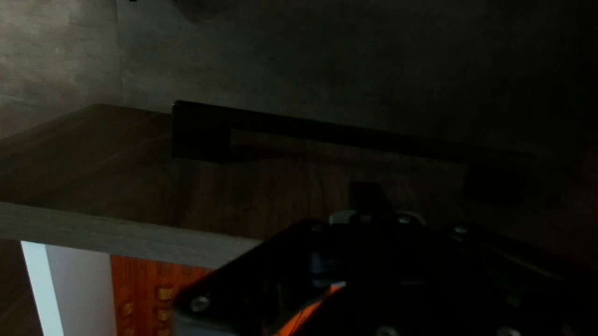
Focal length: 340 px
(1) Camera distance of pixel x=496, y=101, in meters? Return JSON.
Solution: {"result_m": 0.935}
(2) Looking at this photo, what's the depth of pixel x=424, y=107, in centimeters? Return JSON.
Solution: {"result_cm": 94.9}
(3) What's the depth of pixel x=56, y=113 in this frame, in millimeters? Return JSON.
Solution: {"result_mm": 1020}
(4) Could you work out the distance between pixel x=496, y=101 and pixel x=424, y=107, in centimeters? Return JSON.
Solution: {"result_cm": 19.1}
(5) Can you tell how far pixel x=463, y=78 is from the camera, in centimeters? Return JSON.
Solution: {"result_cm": 91.7}
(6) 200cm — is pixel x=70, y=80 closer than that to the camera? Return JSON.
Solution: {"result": true}
